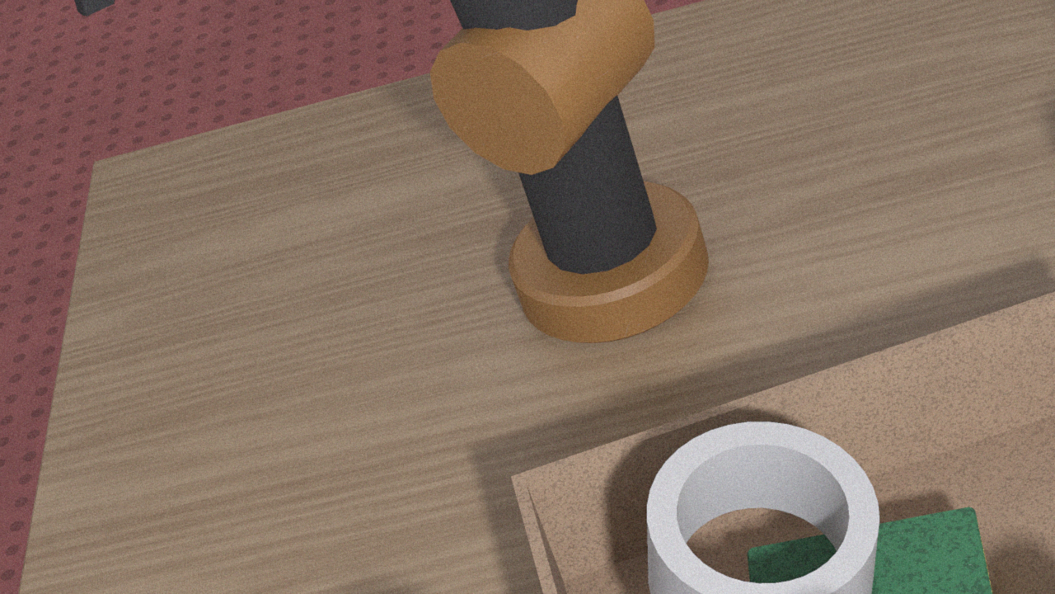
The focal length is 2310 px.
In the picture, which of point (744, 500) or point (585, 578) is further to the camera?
point (585, 578)

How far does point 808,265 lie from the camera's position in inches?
51.59

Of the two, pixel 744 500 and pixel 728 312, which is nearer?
pixel 744 500

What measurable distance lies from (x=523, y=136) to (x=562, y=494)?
0.21 meters

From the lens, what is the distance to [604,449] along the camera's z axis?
1122 mm

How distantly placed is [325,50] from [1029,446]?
223.7 cm

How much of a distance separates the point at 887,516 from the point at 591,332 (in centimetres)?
23.2

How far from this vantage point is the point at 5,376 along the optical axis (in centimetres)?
287.6

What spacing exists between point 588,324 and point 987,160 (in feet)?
0.84

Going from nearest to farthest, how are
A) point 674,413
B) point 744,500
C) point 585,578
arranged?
1. point 744,500
2. point 585,578
3. point 674,413

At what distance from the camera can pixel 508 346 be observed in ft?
4.36

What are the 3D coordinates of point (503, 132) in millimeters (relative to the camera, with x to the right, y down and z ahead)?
(-13, -88, 1234)

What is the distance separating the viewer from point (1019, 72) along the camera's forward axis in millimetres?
1397

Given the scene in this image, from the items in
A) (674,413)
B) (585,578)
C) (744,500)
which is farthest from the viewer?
(674,413)

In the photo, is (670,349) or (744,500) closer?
(744,500)

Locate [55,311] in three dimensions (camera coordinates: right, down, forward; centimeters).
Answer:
(-60.5, 1.8, 295.6)

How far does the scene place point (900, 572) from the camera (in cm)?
105.1

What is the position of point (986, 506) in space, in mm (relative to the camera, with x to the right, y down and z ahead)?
(223, 102, 1123)

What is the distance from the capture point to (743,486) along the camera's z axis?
106.6cm

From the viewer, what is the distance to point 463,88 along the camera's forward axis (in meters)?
1.23

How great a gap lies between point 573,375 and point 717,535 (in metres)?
0.17

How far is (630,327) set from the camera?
4.249ft

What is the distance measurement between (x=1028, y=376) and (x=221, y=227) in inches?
22.94
